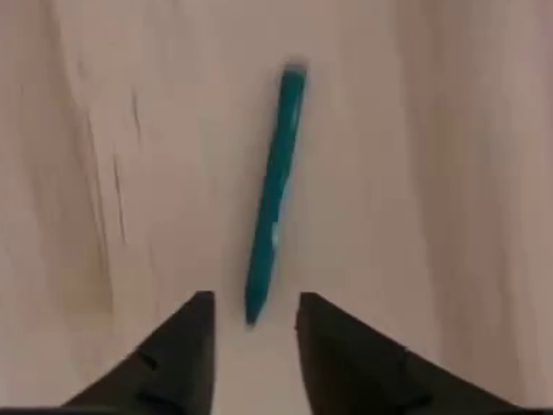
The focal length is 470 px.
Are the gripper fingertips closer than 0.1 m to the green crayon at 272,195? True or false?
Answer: True.
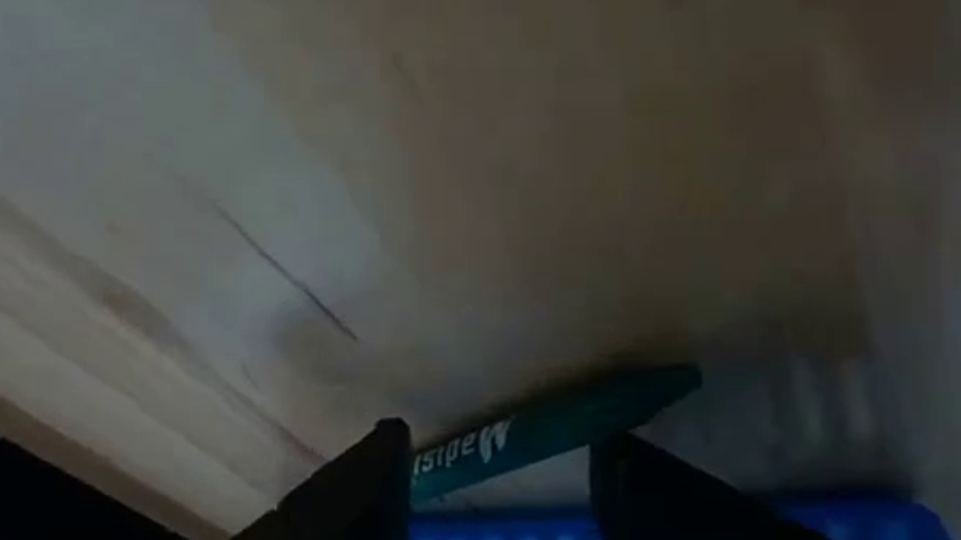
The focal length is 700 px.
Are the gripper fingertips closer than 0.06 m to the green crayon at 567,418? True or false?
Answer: True.
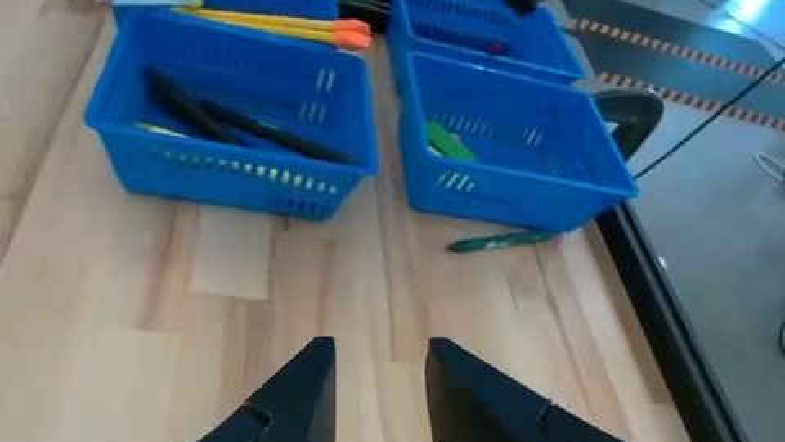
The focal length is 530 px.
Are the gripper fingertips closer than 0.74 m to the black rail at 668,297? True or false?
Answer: True.
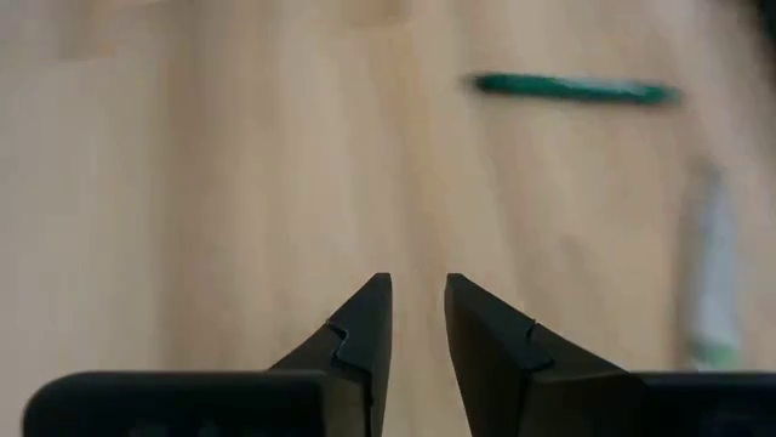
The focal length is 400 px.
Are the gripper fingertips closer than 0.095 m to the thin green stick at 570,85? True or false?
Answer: False.
